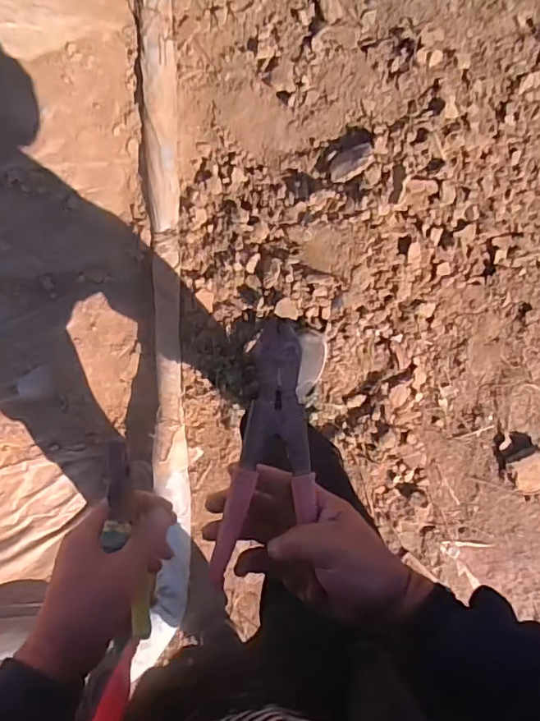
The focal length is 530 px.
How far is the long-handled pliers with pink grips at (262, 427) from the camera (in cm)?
41.3
